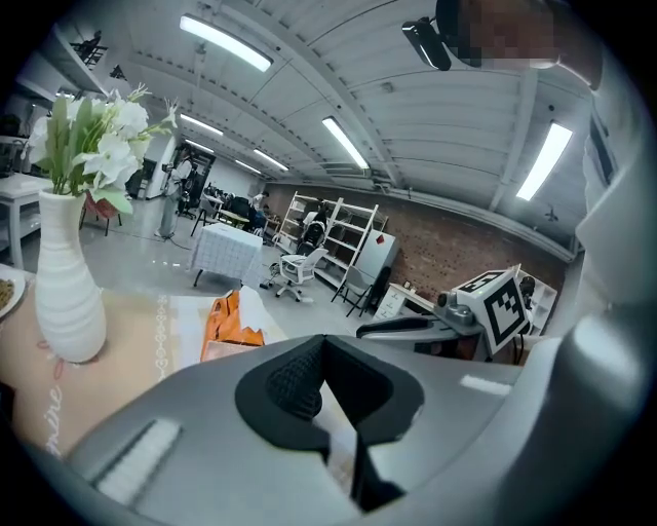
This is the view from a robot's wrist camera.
Which one is farther, camera-wise: point [206, 156] or point [391, 247]? point [206, 156]
For this image, determine the depth of point [179, 270]. (Unit: feet) 4.8 feet
In this picture, how far from the camera is point [300, 290] (feet)? 8.1 feet
Depth reading at point [418, 216] (feet)? 9.4 feet
depth of point [393, 259]
(Unit: feet) 9.7 feet
